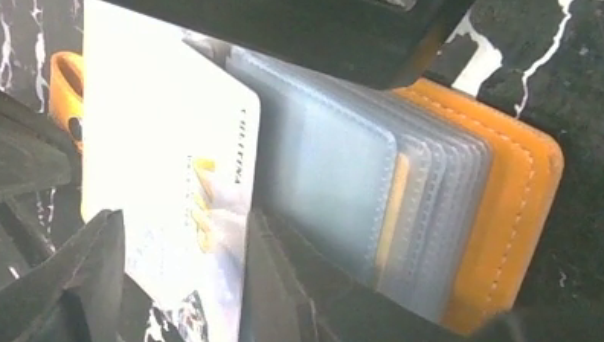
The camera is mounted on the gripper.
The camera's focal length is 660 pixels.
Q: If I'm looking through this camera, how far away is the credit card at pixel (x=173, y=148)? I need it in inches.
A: 6.8 in
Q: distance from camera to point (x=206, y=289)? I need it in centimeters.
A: 17.2 cm
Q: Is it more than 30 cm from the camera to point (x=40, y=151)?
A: No
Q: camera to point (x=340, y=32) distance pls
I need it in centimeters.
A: 9.6 cm
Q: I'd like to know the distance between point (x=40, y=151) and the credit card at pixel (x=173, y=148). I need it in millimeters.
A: 59 mm
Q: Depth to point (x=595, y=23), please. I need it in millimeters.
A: 113 mm
